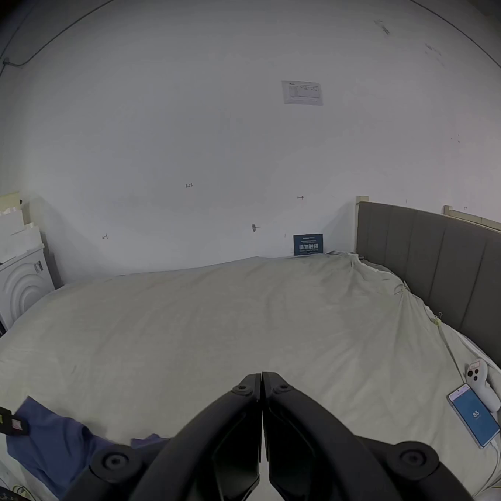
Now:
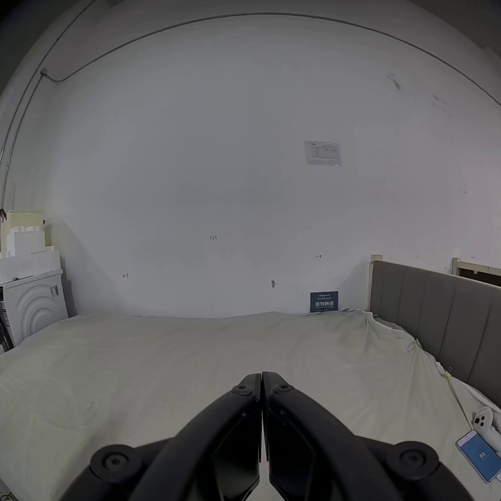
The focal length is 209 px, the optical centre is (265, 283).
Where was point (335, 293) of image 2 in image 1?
[319, 236]
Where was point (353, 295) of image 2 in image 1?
[339, 238]
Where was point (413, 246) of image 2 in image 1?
[402, 190]
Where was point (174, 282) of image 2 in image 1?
[153, 235]
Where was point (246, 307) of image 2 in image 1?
[228, 254]
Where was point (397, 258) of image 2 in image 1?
[385, 200]
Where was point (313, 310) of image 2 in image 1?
[297, 253]
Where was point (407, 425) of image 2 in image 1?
[393, 372]
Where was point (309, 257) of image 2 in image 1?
[291, 199]
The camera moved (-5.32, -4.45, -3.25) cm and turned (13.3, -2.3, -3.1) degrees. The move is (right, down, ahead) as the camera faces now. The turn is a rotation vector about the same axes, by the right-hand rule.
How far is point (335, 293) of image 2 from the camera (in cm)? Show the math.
In image 1: (319, 236)
Lens distortion: small
Corrected for the turn = (319, 236) rotated by (-13.3, 2.3, 3.1) degrees = (328, 288)
Parallax in x = 328 - 335 = -7 px, too small to triangulate
Depth ≈ 124.0 cm
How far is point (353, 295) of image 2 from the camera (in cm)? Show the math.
In image 1: (339, 238)
Lens distortion: small
Corrected for the turn = (339, 238) rotated by (-13.3, 2.3, 3.1) degrees = (348, 291)
Parallax in x = 348 - 353 = -5 px, too small to triangulate
Depth ≈ 124.4 cm
